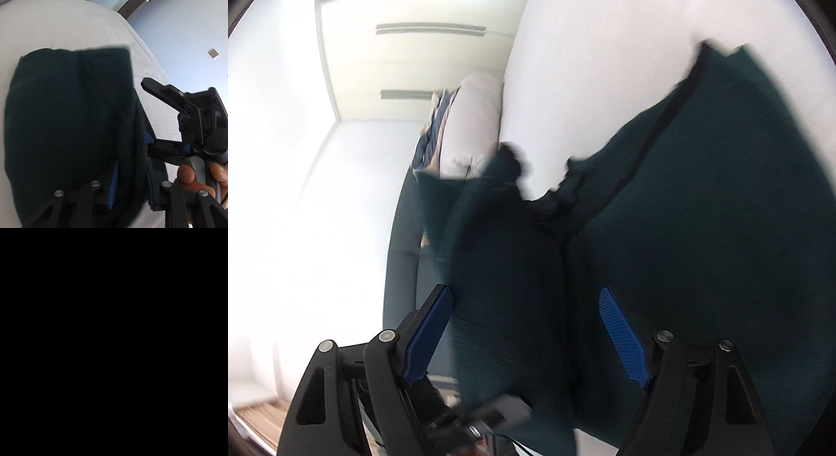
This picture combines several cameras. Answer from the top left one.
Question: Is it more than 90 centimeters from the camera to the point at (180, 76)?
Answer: yep

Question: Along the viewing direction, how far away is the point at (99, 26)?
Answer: I'd estimate 47.3 centimeters.

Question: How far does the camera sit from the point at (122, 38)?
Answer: Its depth is about 52.2 centimeters.

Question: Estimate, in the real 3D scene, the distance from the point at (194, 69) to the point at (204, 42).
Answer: They're about 37.4 centimeters apart.

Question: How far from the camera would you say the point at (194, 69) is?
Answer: Estimated at 106.5 centimeters.

